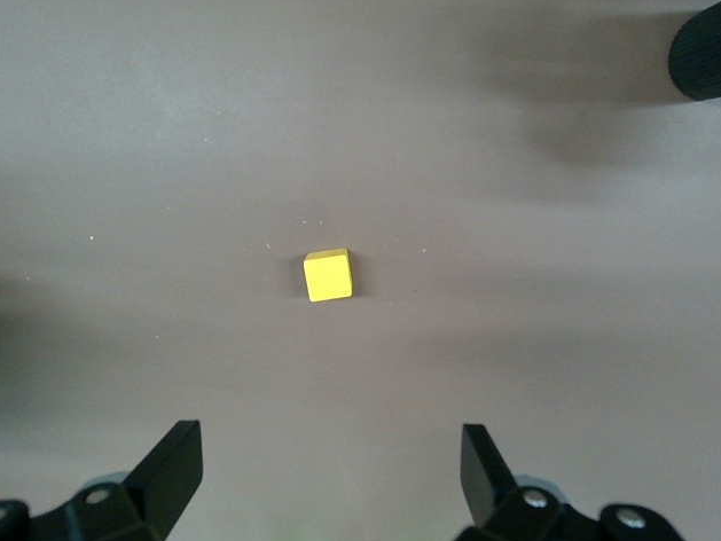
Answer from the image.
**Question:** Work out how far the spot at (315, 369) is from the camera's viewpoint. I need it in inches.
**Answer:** 23.2 in from the camera.

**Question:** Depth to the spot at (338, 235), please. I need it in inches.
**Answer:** 21.6 in.

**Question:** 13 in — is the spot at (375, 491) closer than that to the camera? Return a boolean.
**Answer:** false

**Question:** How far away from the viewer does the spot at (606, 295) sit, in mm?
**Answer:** Depth: 560 mm.

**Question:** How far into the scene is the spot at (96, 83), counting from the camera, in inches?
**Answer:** 20.2 in or so.

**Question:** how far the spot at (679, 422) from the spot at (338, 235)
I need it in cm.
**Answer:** It comes to 53.1 cm.

